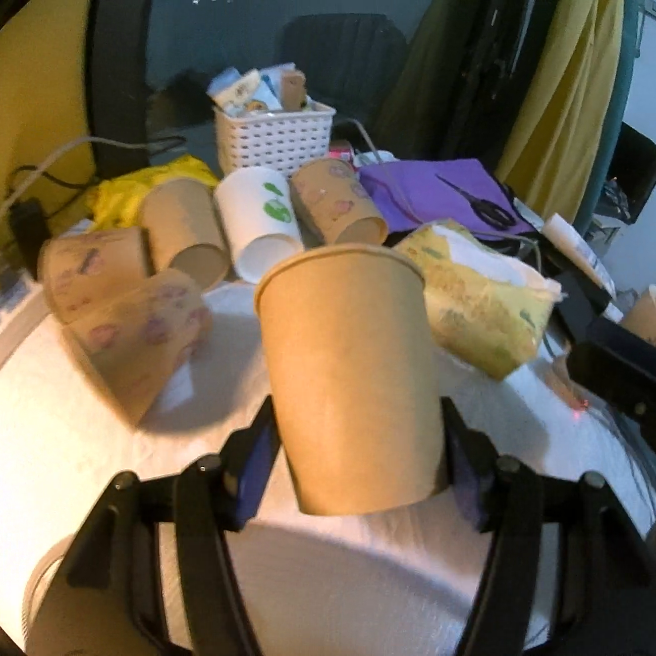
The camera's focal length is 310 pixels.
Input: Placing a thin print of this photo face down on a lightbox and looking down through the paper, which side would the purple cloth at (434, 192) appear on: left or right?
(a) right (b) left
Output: (b)
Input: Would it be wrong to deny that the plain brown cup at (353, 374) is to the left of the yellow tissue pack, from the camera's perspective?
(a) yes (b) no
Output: (a)
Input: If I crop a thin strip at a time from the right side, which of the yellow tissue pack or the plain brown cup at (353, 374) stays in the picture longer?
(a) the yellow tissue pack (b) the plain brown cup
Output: (b)
